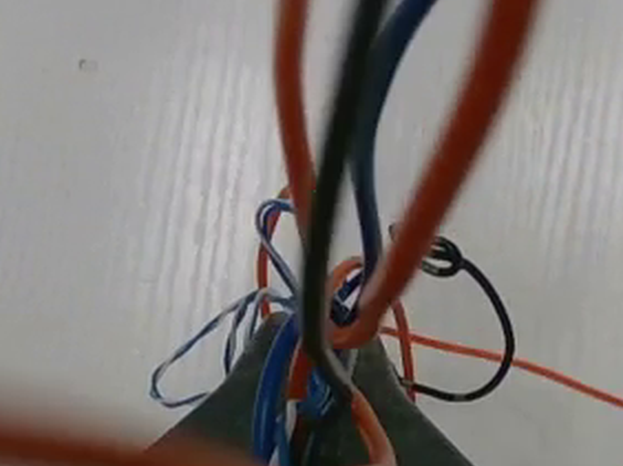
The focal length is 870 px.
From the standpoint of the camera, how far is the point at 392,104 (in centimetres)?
23.5

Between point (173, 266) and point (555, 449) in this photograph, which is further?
point (173, 266)

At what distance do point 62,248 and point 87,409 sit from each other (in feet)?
0.14

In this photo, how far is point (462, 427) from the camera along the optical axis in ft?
0.30

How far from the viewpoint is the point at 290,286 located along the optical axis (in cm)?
21.9

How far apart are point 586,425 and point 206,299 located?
0.336 ft

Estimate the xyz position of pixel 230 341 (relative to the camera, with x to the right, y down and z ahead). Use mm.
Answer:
(-20, 27, 220)

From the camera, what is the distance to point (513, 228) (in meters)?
0.23

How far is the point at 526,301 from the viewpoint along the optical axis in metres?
0.22

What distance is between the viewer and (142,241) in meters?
0.23

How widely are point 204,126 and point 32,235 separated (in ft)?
0.17

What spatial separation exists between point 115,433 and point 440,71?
0.548ft

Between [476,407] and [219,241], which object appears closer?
[476,407]

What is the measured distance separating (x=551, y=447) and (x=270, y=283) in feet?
0.47

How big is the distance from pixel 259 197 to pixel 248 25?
49 millimetres

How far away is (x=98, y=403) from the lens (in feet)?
0.71

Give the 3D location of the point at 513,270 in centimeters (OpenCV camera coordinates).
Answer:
(5.3, 1.0, 22.5)

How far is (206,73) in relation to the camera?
9.29 inches

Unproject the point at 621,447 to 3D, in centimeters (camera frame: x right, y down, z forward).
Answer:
(7.9, 5.5, 21.6)

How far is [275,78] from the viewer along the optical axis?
0.23m

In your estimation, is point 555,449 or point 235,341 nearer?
point 555,449
